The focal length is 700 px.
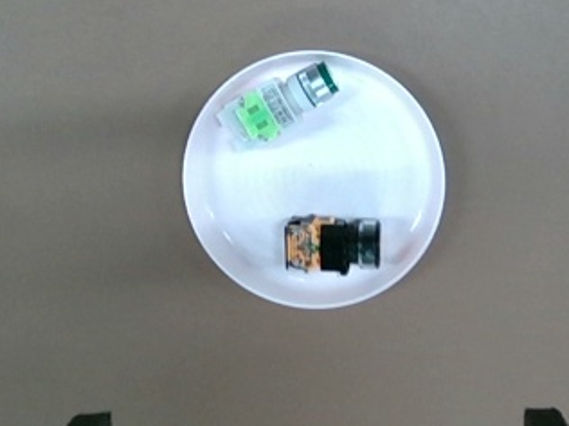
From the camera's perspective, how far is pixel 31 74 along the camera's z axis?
51.8 cm

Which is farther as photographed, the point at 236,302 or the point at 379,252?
the point at 236,302

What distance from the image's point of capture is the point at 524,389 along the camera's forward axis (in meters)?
0.52

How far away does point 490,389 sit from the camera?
0.53m

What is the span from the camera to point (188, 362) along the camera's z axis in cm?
55.5

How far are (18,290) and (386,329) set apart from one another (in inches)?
11.07

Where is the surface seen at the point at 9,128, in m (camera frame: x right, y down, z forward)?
(-0.199, -0.063, 0.530)

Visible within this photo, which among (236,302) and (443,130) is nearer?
(443,130)

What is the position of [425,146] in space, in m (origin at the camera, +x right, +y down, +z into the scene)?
(0.100, -0.047, 0.482)

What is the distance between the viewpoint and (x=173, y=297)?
54.4 centimetres

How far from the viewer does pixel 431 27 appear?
0.47 meters

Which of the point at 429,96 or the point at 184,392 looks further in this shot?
the point at 184,392

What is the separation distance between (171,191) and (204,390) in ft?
0.52

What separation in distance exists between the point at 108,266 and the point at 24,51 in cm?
16.9

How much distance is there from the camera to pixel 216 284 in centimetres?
53.7

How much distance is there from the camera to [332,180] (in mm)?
505

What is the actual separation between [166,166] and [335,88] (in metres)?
0.14

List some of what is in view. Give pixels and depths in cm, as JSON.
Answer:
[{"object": "switch", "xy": [334, 247], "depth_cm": 48.5}]
